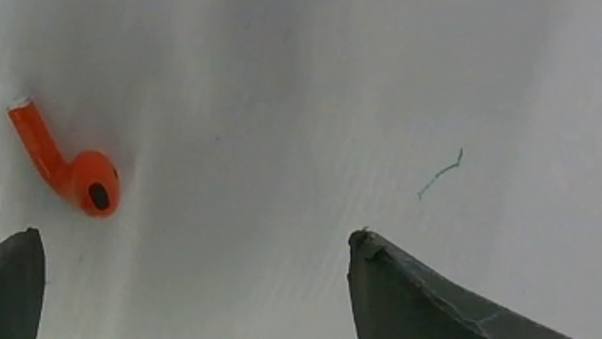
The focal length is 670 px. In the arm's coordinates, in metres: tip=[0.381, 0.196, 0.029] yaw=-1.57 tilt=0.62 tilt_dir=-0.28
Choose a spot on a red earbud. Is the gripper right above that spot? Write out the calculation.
Red earbud: pixel (89, 183)
Spot straight below the gripper: (182, 216)
Gap right in the image: about -0.023 m
Gap up in the image: about 0.014 m
Image right, in the arm's axes = (cos(yaw), sin(yaw)) = (cos(-1.57), sin(-1.57)) = (0.001, -1.000)
Image up, in the arm's axes = (-sin(yaw), cos(yaw)) = (1.000, 0.001)
Move = gap right * image right + gap up * image up = -0.023 * (0.001, -1.000) + 0.014 * (1.000, 0.001) = (0.014, 0.023) m
New position = tip + move = (0.381, 0.196) + (0.014, 0.023) = (0.395, 0.219) m
Distance to move = sqrt(0.014^2 + 0.023^2) = 0.027 m
Lined up (within 0.02 m)? 0.027 >= 0.02, so no
